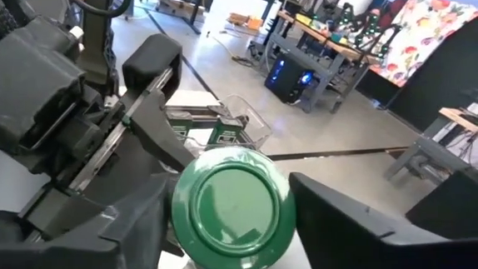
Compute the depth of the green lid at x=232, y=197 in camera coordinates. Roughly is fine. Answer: 9 centimetres
